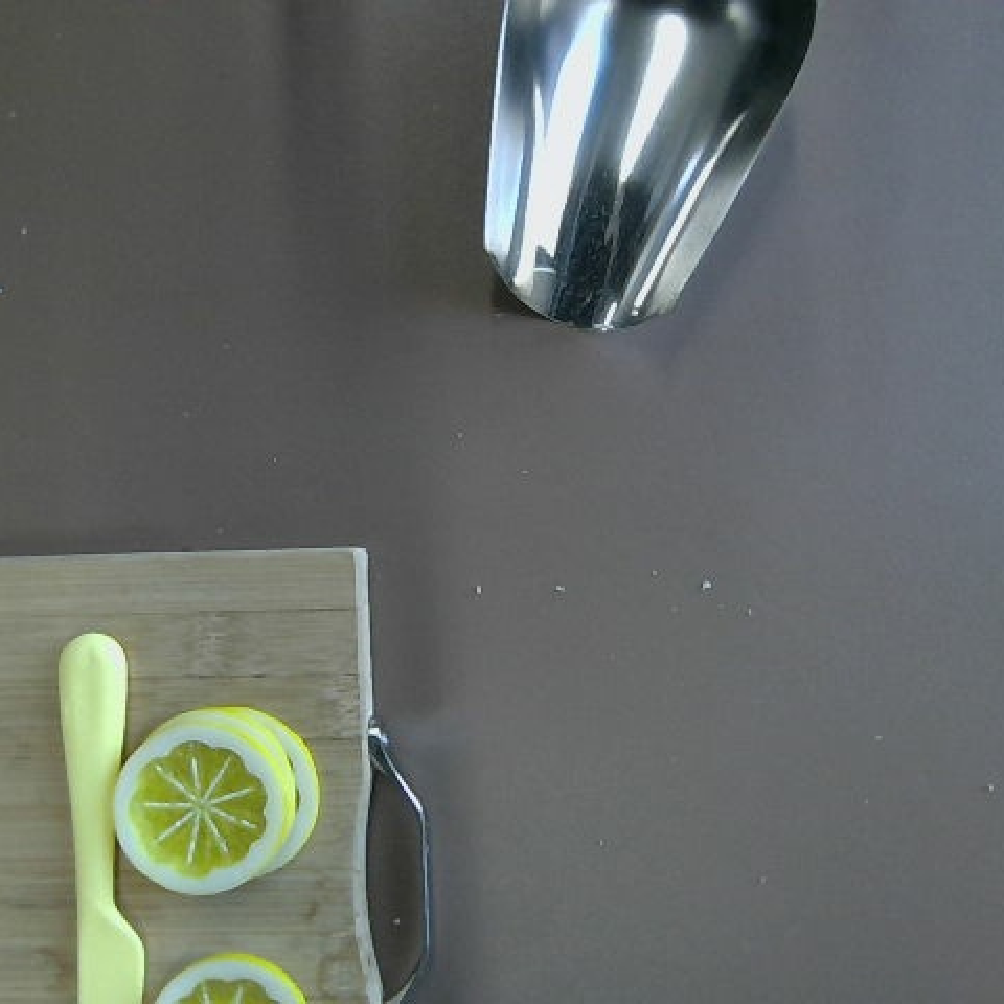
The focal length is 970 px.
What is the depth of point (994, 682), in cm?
34.0
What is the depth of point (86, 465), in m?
0.35
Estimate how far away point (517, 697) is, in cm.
34.7
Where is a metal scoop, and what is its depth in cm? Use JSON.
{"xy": [634, 105], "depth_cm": 31.8}
